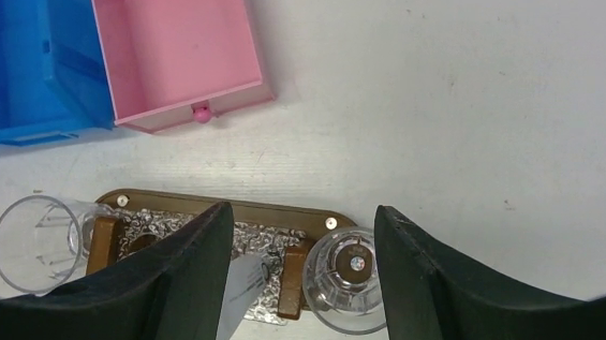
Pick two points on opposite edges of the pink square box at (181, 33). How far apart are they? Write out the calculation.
True span ≈ 15.6 cm
Opposite edges: (104, 55), (247, 15)
Apparent span = √((247 − 104)² + (55 − 15)²) = 148 px
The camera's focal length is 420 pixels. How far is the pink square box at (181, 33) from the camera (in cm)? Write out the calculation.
Distance = focal length × true span ÷ apparent span = 420 × 15.6 ÷ 148 = 44.3 cm
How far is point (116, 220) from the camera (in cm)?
36.6
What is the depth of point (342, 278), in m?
0.41
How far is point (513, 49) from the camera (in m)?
0.45
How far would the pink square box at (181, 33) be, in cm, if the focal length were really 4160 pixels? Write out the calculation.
Distance = focal length × true span ÷ apparent span = 4160 × 15.6 ÷ 148 = 438.5 cm
